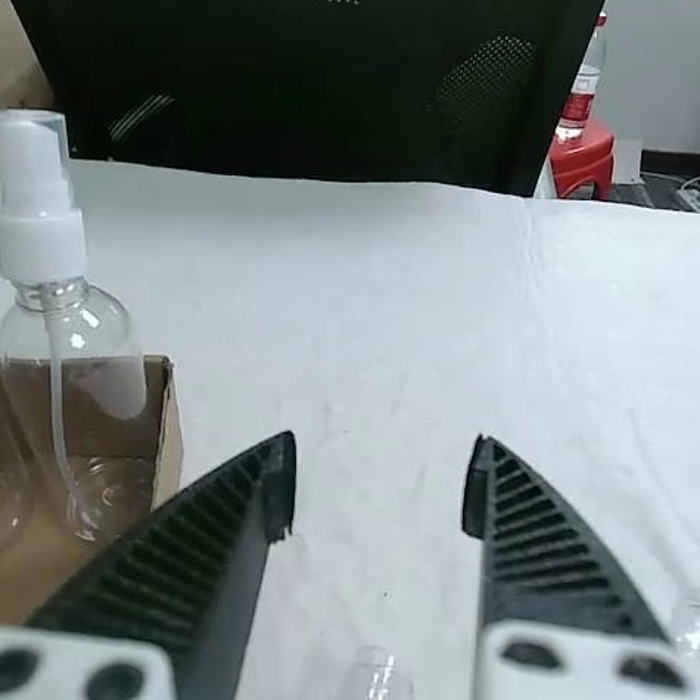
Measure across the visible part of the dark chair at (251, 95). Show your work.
Actual size: about 45.1 cm
Edges: (53, 95), (568, 95)
Size in the image = 568 - 53 = 515 px
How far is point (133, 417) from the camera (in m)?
0.224
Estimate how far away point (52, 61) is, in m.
0.584
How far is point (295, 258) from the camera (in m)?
0.385
